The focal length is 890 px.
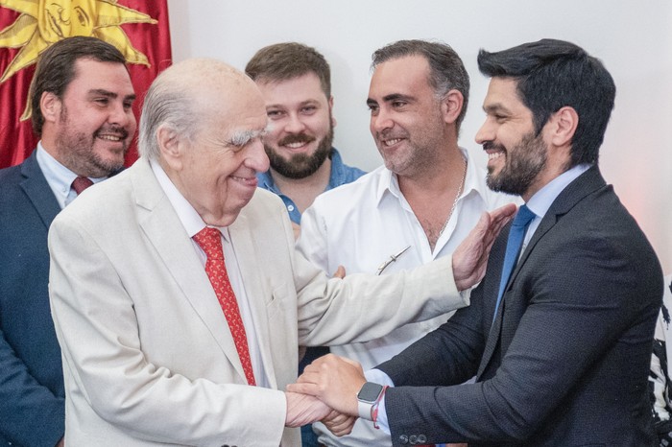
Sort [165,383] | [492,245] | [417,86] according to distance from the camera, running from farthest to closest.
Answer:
1. [417,86]
2. [492,245]
3. [165,383]

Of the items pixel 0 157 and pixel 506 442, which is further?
pixel 0 157

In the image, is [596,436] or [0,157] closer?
[596,436]

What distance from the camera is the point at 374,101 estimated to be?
346cm

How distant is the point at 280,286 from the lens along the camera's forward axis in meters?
2.61

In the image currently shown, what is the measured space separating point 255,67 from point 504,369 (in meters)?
2.08

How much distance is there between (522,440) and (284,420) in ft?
2.12

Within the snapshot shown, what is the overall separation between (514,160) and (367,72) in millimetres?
1843

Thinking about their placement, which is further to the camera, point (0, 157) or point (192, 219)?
point (0, 157)

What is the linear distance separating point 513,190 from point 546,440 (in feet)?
2.32

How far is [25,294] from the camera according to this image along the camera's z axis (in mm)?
3023

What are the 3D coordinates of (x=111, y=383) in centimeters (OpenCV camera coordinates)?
(-55, 40, 220)

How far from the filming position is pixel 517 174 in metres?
2.51

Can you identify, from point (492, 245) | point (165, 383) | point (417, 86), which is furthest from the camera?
point (417, 86)

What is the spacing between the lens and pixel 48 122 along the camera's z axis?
135 inches

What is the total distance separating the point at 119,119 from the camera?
351 centimetres

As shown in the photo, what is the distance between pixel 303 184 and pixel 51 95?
1.12m

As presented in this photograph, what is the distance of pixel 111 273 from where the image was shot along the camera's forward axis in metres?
2.24

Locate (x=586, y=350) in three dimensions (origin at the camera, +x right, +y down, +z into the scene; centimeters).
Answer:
(63, 32, 223)

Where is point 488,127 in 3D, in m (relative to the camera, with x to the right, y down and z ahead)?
(0.45, -0.28, 2.62)

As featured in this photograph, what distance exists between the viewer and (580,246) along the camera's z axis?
2.26 m

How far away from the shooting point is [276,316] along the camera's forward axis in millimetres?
2549

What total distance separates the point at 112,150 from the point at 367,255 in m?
1.09
